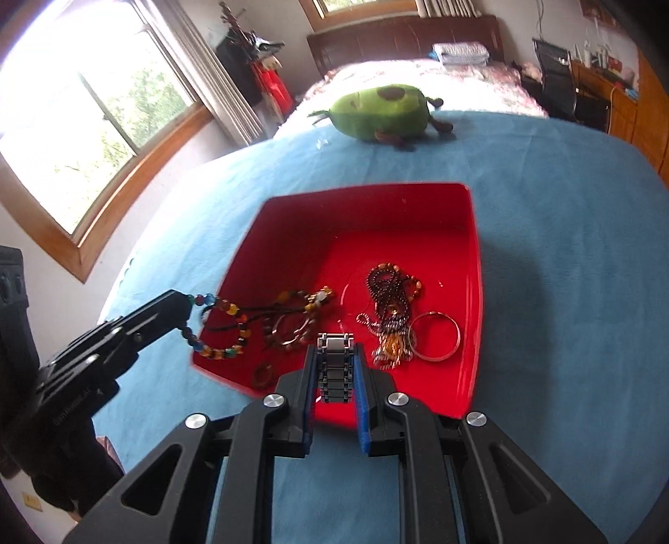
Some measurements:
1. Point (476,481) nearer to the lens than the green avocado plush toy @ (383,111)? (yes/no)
Yes.
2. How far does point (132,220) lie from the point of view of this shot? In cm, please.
110.7
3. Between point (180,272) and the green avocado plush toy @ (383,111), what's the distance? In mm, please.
471
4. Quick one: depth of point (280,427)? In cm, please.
7.0
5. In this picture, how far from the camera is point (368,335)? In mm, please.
249
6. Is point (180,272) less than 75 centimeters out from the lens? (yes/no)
Yes.
